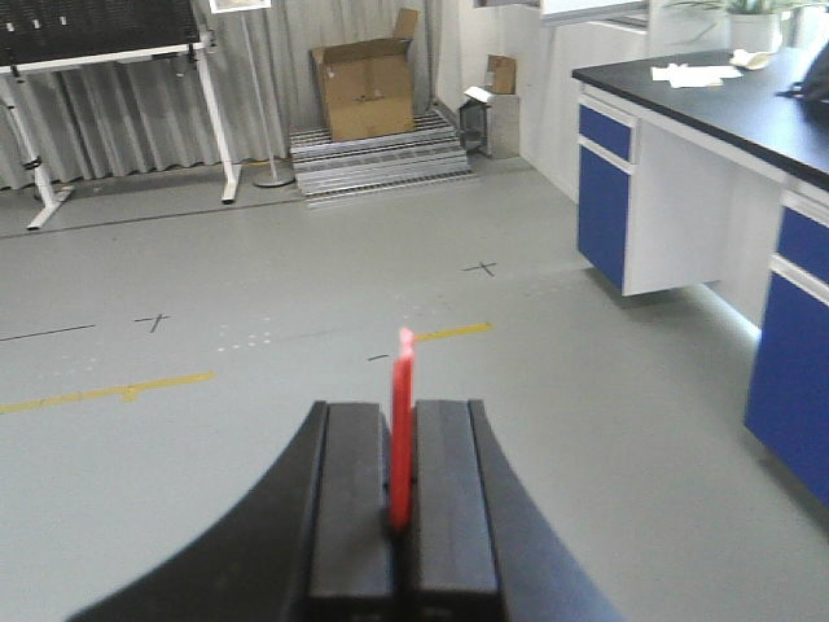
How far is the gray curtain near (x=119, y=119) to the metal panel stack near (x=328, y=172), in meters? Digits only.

1.423

